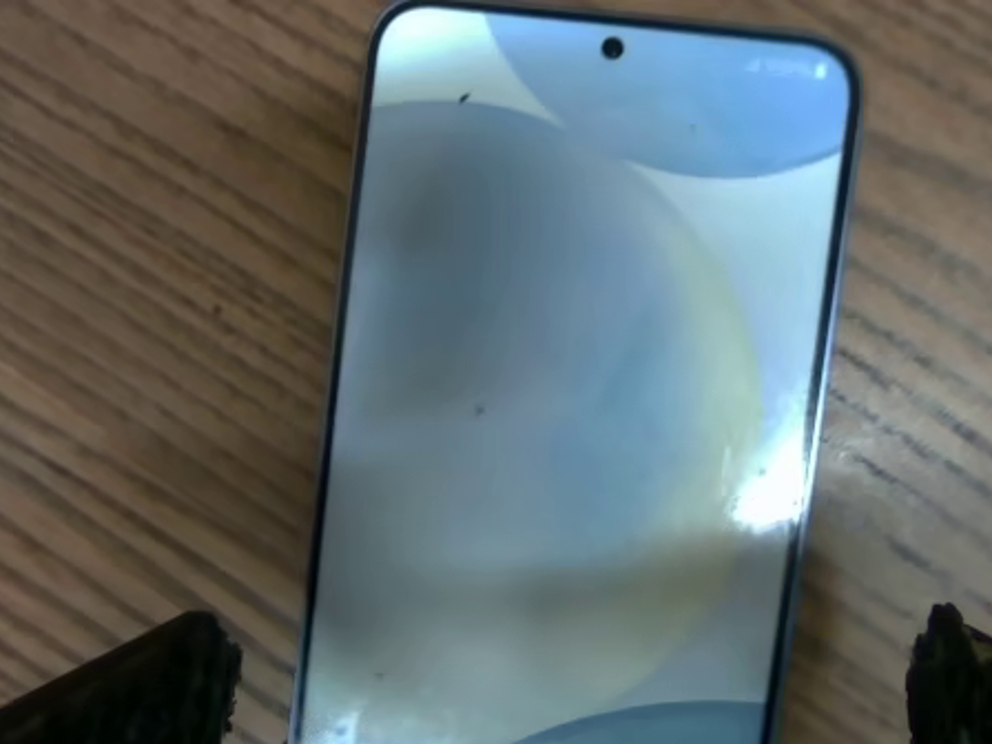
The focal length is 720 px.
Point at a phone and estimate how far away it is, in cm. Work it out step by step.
Pixel: (607, 156)
Edges: (331, 391), (815, 445)
Apparent size = √((815 − 331)² + (445 − 391)²) = 487 px
True size ≈ 7.5 cm
Depth = focal length × true size / apparent size = 720 × 7.5 / 487 = 11.1 cm
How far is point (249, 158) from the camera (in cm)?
12.1
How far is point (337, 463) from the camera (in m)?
0.11
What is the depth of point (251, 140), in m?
0.12
